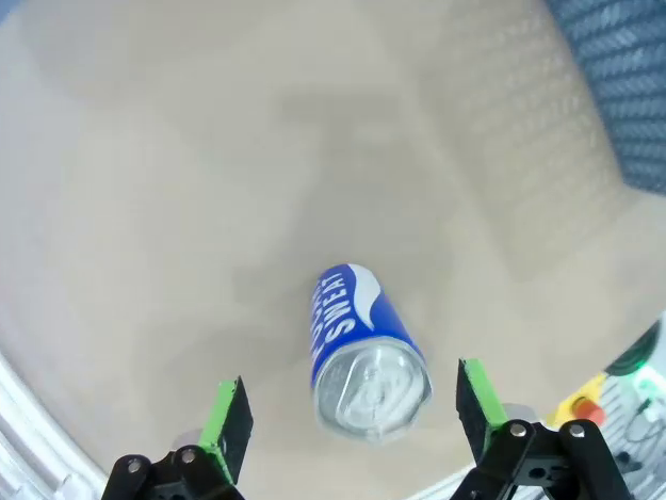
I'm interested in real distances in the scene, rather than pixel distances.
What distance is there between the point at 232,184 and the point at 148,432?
234 mm

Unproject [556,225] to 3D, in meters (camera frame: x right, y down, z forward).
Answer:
(0.183, -0.022, 0.280)

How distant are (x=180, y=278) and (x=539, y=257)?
283mm

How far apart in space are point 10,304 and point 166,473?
1.007 feet

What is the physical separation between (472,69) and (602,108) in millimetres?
117

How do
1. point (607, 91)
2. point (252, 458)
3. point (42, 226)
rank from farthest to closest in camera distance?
point (252, 458), point (42, 226), point (607, 91)

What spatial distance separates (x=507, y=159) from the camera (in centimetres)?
26.6

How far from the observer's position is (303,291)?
279 mm

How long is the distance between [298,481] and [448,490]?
31.4 cm

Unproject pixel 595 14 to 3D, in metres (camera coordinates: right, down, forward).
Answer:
(0.170, -0.159, 0.177)

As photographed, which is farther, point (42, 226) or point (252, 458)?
point (252, 458)

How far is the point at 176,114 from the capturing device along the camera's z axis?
0.246 metres

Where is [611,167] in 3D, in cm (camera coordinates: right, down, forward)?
(24.3, -7.6, 27.2)

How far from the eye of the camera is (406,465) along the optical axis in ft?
1.051

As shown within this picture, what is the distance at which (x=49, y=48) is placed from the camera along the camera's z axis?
22.3 cm

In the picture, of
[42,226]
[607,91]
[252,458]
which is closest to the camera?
[607,91]

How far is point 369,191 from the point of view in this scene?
0.873 ft

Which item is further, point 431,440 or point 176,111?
point 431,440

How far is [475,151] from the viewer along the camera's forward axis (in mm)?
264

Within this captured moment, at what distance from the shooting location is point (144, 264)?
267 mm

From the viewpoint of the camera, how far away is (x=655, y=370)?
1.386 ft

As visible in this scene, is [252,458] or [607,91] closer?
[607,91]

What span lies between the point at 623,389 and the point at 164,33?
0.761m
